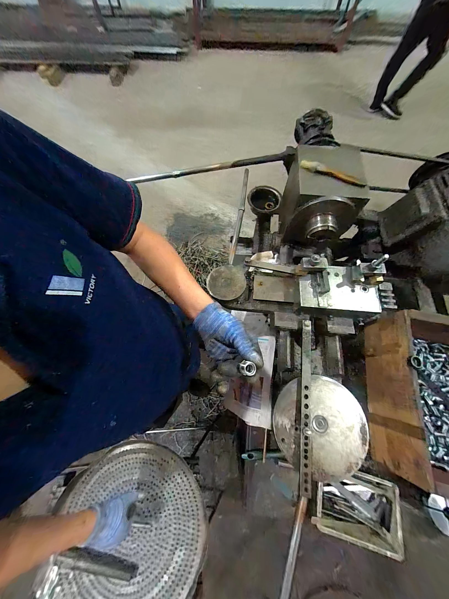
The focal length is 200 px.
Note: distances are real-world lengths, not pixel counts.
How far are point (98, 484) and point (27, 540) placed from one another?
264 millimetres

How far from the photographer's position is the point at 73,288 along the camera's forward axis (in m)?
0.183

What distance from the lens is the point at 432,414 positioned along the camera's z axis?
1.538 ft

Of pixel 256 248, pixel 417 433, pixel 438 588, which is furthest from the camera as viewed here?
pixel 438 588

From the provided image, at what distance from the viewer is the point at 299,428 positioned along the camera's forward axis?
40.5 centimetres

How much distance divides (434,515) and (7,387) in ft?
2.428

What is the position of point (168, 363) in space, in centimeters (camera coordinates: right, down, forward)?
(-12.1, 13.9, 42.8)

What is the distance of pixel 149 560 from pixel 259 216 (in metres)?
1.050

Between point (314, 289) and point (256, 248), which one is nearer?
point (314, 289)

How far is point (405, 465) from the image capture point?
15.92 inches

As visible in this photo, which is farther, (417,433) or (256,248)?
(256,248)

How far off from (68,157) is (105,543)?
690mm

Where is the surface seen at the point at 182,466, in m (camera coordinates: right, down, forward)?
(-0.115, 0.462, 0.542)

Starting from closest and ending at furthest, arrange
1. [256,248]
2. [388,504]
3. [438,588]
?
[388,504] < [256,248] < [438,588]

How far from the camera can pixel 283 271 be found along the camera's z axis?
1.672 ft

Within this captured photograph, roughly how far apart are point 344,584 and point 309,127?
1.952m

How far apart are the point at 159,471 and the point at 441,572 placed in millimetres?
1751

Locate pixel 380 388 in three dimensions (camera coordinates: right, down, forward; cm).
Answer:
(39.9, 22.8, 50.2)

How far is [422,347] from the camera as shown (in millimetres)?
556

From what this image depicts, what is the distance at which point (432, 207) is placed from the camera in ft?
1.596

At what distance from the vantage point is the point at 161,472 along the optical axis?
0.539 metres

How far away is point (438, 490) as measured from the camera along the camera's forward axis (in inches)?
13.86

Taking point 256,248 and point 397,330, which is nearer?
point 397,330
